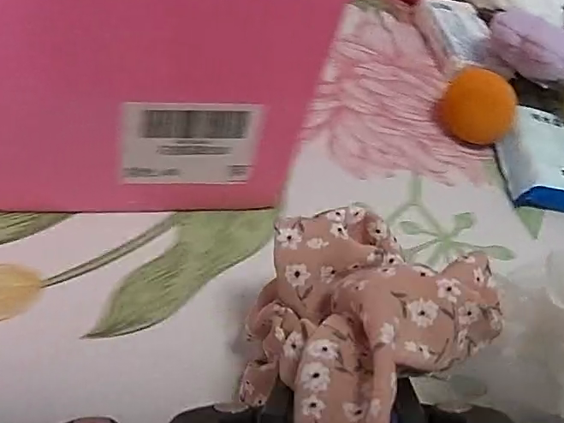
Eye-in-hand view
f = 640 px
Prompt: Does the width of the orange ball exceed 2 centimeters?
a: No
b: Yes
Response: b: Yes

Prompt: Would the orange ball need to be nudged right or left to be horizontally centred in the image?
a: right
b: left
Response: b: left

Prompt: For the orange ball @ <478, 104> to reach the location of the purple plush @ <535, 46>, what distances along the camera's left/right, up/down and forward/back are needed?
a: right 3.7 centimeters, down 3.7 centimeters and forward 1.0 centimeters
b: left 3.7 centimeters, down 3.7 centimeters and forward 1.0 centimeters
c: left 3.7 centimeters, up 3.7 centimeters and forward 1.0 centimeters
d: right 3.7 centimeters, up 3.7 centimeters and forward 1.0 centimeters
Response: d: right 3.7 centimeters, up 3.7 centimeters and forward 1.0 centimeters

